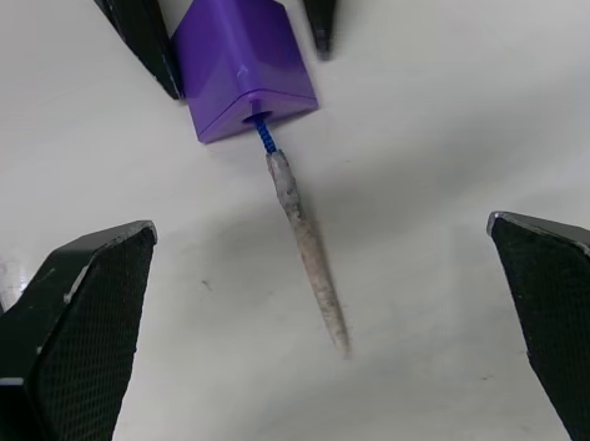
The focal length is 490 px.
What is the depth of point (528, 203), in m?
0.125
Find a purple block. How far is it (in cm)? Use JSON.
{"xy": [242, 66], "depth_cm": 10.4}
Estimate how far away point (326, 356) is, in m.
0.124
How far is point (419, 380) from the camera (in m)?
0.123
